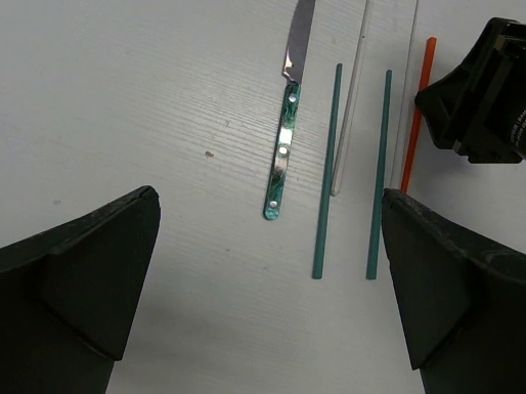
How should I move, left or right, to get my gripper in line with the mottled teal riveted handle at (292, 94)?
right
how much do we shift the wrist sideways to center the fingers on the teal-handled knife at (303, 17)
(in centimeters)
right: 2 centimeters
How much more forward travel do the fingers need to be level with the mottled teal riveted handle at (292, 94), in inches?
7 inches
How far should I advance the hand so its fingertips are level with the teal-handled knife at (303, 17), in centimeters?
24 centimeters
